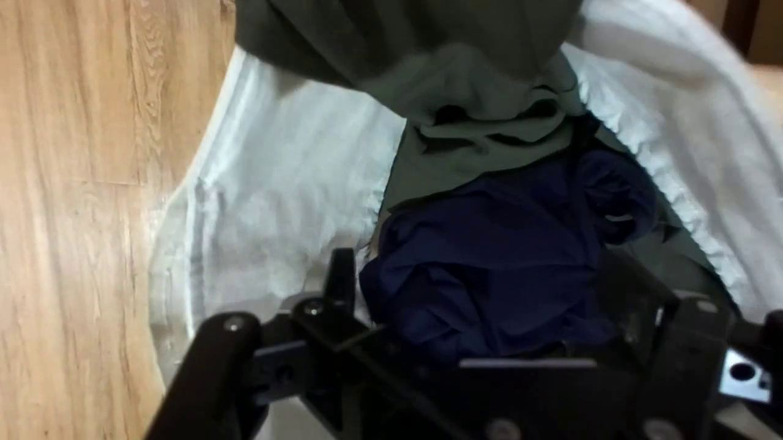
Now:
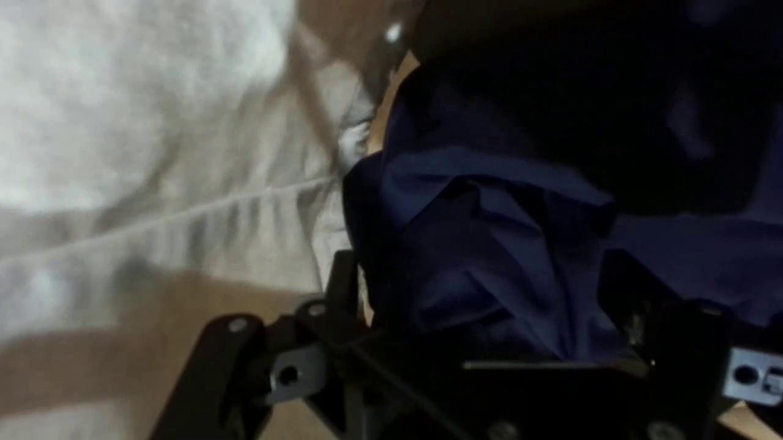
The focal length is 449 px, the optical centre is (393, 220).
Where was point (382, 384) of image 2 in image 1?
on the gripper
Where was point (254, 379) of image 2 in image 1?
on the gripper
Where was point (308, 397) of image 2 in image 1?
on the gripper
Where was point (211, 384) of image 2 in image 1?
on the gripper
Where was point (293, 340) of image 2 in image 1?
on the gripper
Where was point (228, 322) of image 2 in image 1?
on the gripper
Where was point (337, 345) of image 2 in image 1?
on the gripper
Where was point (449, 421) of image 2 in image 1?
on the gripper
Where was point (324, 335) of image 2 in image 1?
on the gripper
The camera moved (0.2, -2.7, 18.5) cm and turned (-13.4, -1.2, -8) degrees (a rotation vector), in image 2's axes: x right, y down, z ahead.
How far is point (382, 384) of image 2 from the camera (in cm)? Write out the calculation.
Match in image 1: it moves with the camera, so can't triangulate
Depth ≈ 8.5 cm
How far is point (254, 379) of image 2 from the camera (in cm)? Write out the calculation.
Match in image 1: it moves with the camera, so can't triangulate
Depth ≈ 10.7 cm
